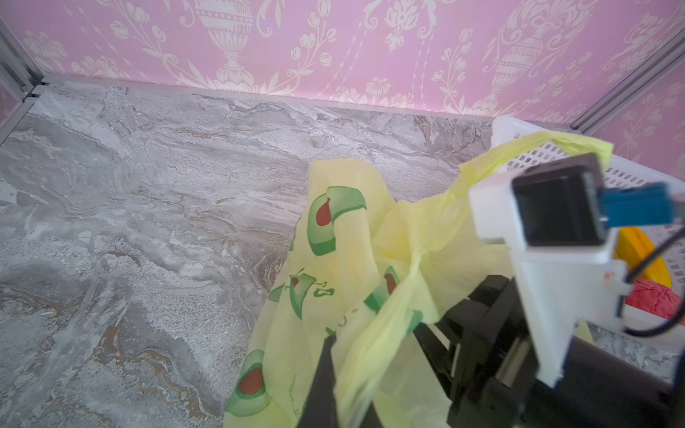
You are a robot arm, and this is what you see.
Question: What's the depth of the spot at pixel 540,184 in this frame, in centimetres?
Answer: 9.3

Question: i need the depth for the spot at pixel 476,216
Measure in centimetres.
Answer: 11.4

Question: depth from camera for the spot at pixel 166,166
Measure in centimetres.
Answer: 33.7

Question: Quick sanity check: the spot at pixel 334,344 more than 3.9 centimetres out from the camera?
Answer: Yep.

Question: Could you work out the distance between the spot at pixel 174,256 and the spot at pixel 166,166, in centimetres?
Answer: 13.4

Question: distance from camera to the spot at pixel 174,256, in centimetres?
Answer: 27.8

